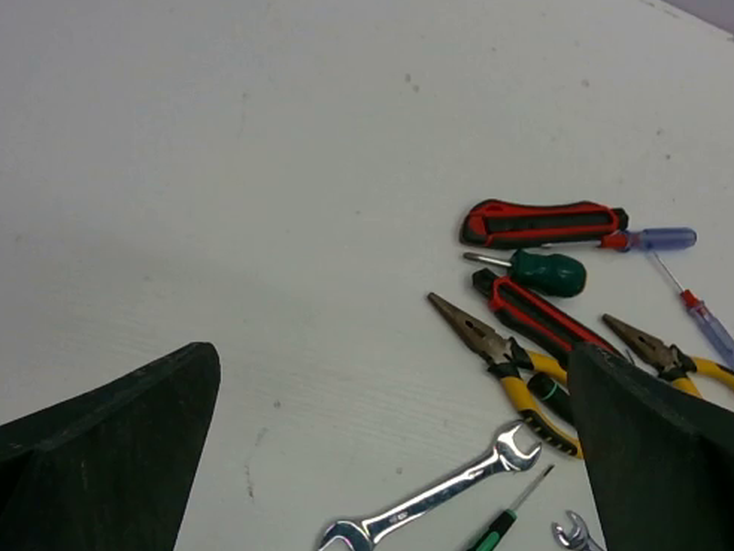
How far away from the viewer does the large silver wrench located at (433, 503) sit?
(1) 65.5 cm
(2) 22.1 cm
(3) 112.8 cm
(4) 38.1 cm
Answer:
(4) 38.1 cm
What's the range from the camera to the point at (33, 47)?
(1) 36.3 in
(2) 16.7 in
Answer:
(2) 16.7 in
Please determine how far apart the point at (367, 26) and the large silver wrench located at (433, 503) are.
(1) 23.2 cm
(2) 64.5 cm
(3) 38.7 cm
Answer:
(3) 38.7 cm
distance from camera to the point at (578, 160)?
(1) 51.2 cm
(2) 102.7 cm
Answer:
(1) 51.2 cm
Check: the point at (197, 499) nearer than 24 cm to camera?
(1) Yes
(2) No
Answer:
(2) No
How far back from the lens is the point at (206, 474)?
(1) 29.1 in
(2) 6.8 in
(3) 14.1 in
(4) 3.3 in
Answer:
(3) 14.1 in
